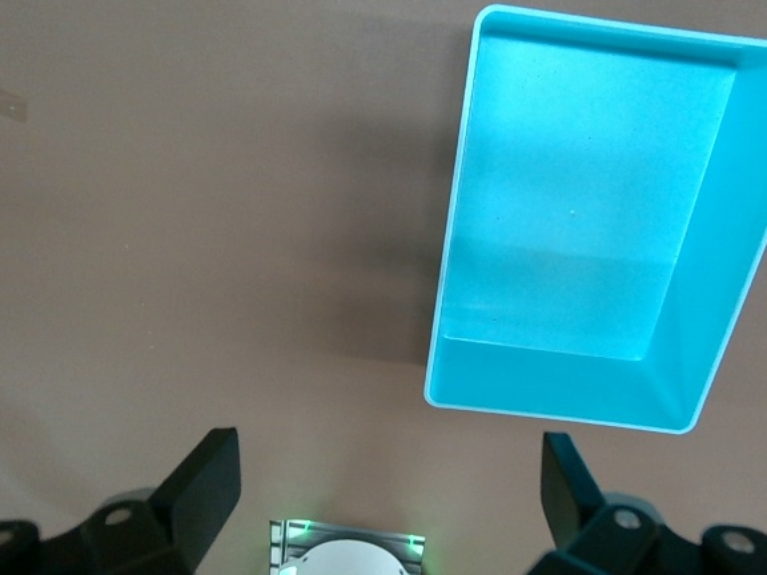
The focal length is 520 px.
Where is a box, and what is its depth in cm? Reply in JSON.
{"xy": [613, 221], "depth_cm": 49.2}
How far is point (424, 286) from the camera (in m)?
0.522
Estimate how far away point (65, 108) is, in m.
0.467
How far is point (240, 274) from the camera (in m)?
0.524
